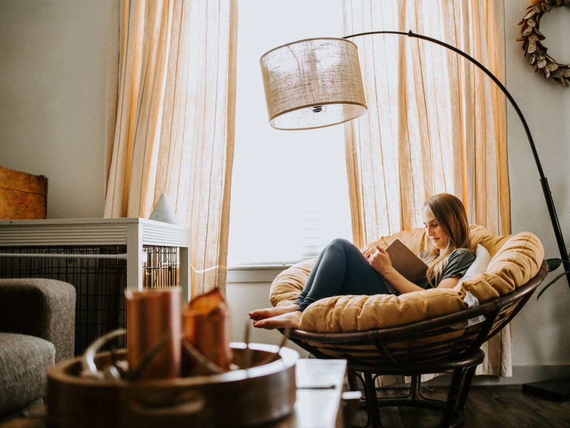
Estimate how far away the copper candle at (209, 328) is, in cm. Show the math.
Endpoints: (217, 287), (219, 367)
Physical size ≈ 11.9 cm
Size in pixels = √((219 - 217)² + (367 - 287)²) = 80 px
Focal length ≈ 480 px
Distance from the camera = focal length · physical size / size in pixels = 480 · 11.9 / 80 = 71.4 cm
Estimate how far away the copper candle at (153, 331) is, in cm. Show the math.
Endpoints: (153, 288), (154, 379)
Physical size ≈ 12.4 cm
Size in pixels = √((154 - 153)² + (379 - 288)²) = 91 px
Distance from the camera = focal length · physical size / size in pixels = 480 · 12.4 / 91 = 65.4 cm
